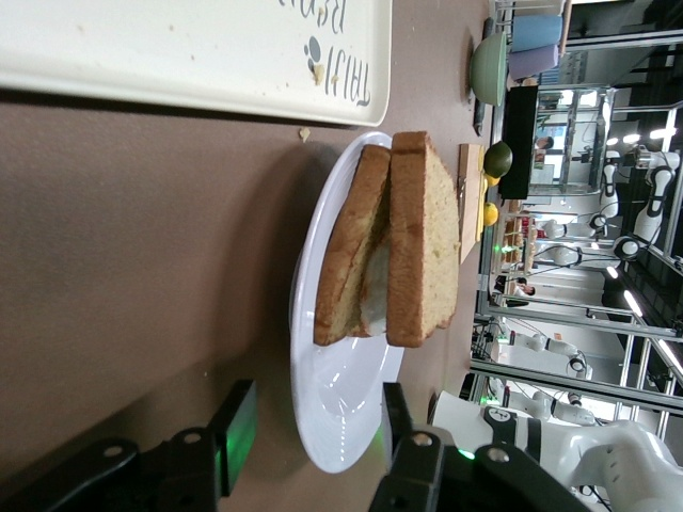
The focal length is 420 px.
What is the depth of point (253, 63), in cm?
18.7
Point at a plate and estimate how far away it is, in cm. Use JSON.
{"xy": [337, 379], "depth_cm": 27.8}
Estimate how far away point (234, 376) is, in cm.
19.9
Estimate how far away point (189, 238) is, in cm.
16.5
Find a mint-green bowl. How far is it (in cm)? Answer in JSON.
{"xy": [487, 66], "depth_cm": 77.6}
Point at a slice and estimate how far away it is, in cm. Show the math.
Location: (423, 212)
Edges: (421, 344), (426, 134)
Size in pixels = √((426 - 421)² + (344 - 134)²) = 210 px
Actual size ≈ 11.3 cm
Depth = focal length · actual size / size in pixels = 420 · 11.3 / 210 = 22.6 cm
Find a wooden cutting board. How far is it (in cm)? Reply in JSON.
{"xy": [471, 175], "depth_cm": 86.9}
